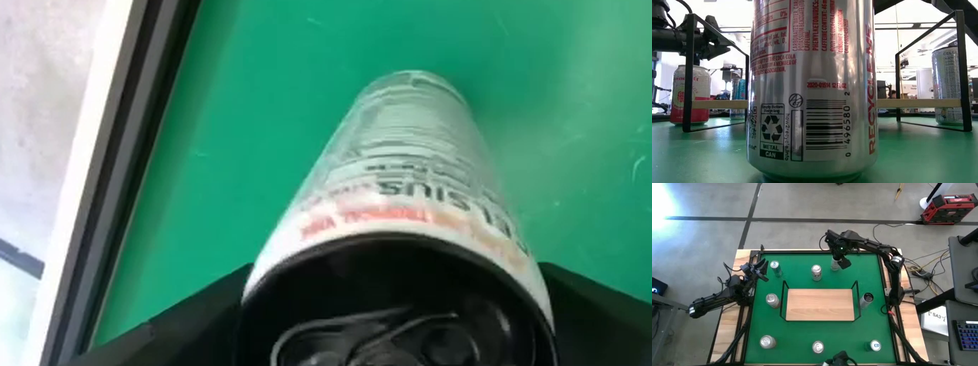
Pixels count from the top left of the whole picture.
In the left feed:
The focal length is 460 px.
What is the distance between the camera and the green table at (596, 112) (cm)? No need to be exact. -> Approx. 19 centimetres.
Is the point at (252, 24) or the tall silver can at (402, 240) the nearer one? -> The tall silver can at (402, 240).
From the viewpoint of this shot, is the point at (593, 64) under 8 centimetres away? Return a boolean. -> False
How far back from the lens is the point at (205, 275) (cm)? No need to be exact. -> Approx. 28 centimetres.
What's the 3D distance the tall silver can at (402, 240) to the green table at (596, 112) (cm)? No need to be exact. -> Approx. 17 centimetres.
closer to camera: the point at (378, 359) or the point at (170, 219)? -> The point at (378, 359).
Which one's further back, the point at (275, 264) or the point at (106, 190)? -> The point at (106, 190).
